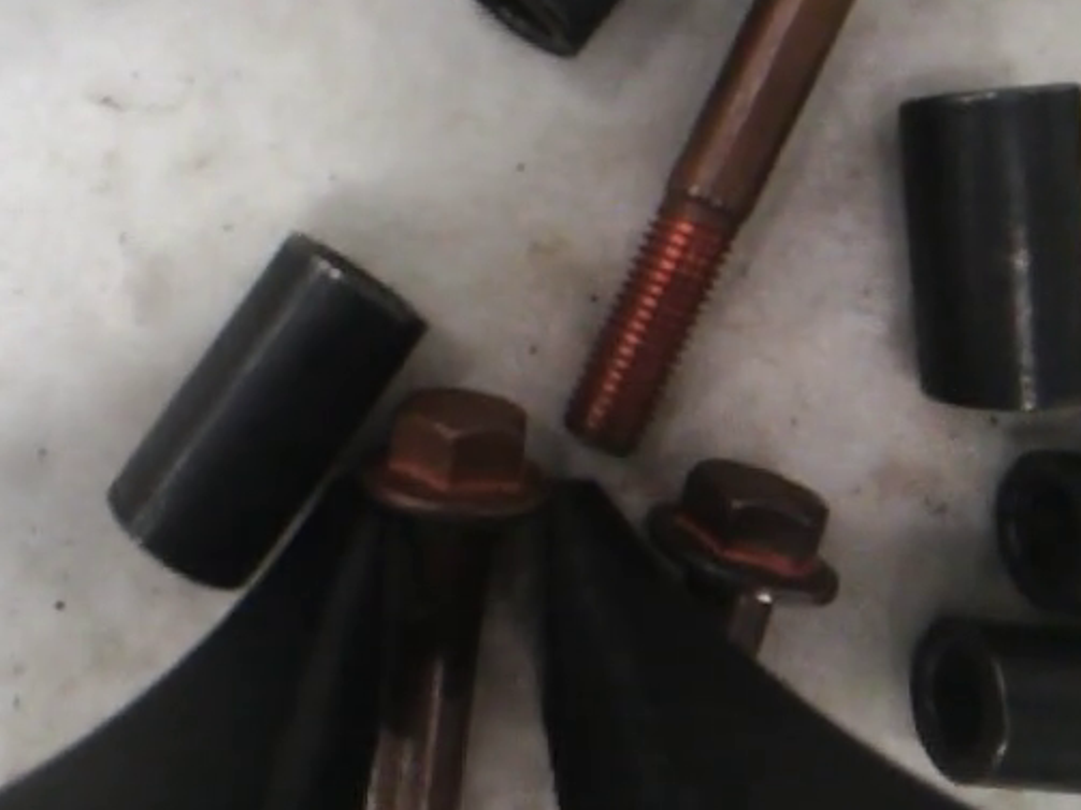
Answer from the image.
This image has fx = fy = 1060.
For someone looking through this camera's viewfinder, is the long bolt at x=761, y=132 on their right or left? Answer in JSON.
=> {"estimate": "right"}
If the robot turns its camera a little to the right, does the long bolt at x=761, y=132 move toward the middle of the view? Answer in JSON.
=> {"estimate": "yes"}
